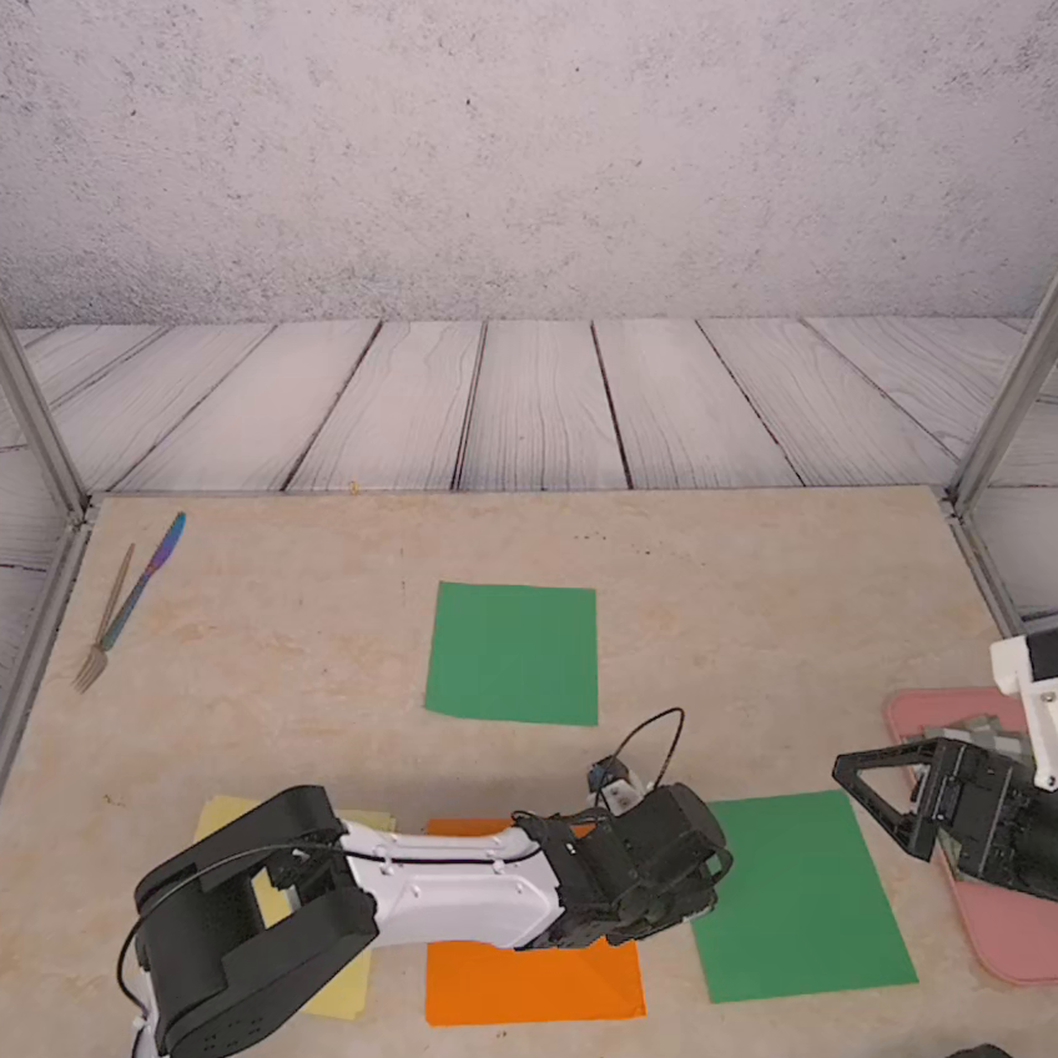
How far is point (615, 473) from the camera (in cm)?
125.3
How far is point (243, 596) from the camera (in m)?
1.132
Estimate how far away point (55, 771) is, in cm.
98.6
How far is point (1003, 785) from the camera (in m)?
0.489
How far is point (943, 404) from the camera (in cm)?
116.9
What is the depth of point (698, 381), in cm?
114.7
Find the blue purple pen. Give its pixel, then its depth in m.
(174, 532), 1.210 m
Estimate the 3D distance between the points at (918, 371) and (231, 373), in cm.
82.7
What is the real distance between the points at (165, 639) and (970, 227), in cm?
98.9
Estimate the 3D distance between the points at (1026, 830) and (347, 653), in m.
0.724
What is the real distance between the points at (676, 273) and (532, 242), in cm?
16.7
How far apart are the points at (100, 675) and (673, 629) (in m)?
0.654
